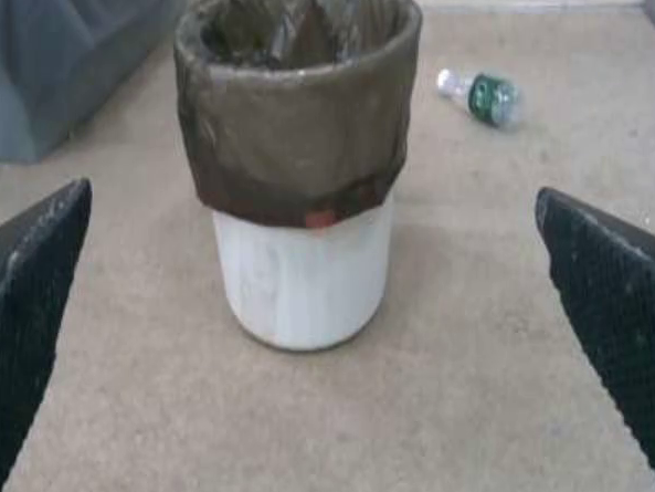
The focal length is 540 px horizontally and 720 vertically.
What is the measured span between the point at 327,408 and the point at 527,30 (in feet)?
3.236

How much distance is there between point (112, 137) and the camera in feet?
3.236

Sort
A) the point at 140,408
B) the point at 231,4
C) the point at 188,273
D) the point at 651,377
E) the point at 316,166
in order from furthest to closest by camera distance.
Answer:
the point at 188,273 > the point at 231,4 > the point at 140,408 > the point at 316,166 > the point at 651,377

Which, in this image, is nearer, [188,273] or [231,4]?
[231,4]

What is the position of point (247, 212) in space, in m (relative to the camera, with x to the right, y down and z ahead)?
(-0.077, -0.024, 0.524)

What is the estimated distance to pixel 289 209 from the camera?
0.505 metres

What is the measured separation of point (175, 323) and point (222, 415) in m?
0.134

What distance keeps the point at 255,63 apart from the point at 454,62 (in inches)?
24.43

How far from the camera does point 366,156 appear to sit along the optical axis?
50.5 cm

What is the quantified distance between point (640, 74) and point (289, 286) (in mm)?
852

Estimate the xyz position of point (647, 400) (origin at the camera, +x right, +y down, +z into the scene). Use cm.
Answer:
(5.2, 1.9, 9.9)

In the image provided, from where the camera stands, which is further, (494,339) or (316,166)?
(494,339)

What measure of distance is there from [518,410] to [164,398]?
0.350 metres

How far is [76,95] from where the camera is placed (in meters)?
0.992

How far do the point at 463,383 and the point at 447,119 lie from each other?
1.605ft

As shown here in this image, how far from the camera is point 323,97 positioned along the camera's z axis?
1.497ft

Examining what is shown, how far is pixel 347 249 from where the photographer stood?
55.8cm

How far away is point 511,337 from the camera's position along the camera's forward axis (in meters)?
0.619

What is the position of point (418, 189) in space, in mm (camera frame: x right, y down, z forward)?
(132, -63, 827)

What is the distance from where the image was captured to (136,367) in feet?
1.938

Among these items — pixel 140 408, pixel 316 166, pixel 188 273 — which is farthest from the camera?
pixel 188 273

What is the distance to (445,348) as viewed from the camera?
0.610 m

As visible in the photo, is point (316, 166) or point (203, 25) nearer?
point (316, 166)
